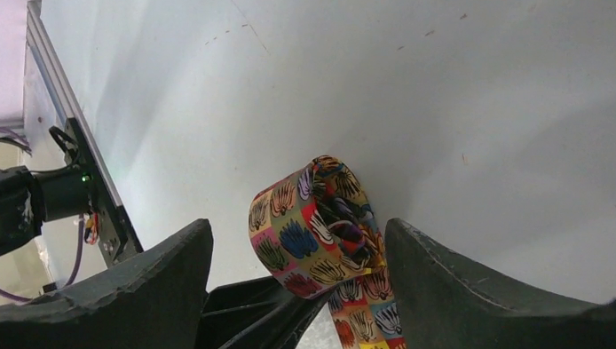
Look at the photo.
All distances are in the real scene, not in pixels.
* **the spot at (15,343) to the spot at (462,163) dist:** 164 mm.
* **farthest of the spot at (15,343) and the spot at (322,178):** The spot at (322,178).
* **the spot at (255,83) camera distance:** 252 mm.
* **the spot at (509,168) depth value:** 157 mm.
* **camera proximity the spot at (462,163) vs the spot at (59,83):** The spot at (462,163).
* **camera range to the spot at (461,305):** 76 mm.
